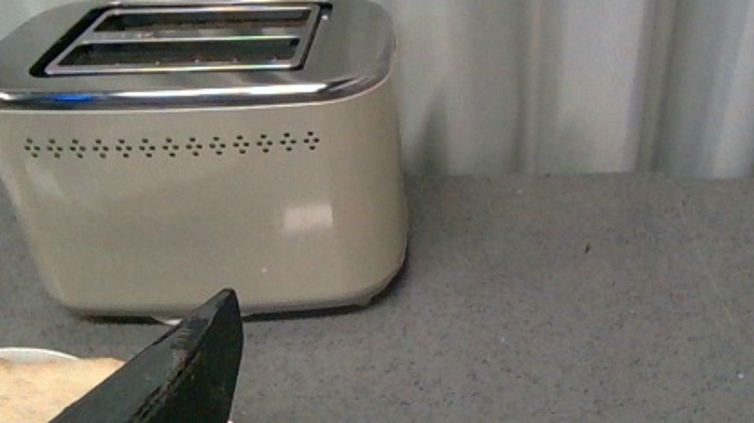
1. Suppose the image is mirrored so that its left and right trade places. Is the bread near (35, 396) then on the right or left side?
right
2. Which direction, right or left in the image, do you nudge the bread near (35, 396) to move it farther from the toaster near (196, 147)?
left
